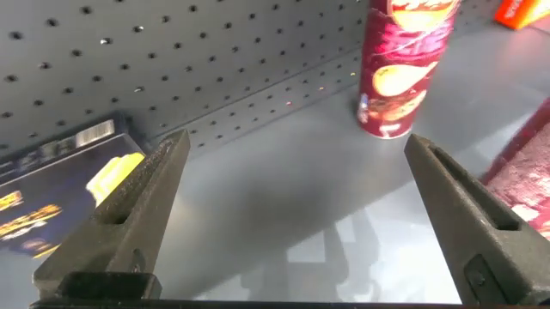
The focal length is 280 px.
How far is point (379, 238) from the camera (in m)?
0.27
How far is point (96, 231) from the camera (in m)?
0.07
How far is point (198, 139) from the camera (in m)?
0.33
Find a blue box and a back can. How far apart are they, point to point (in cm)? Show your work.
Blue box: at (51, 197), depth ≈ 25.3 cm
Back can: at (400, 69), depth ≈ 25.3 cm
Difference in the image plane ≈ 33.5 cm
Depth difference = 25.3 - 25.3 = 0.0 cm
Distance = √(difference in the image plane² + depth difference²) = √(33.5² + 0.0²) = 33.5 cm
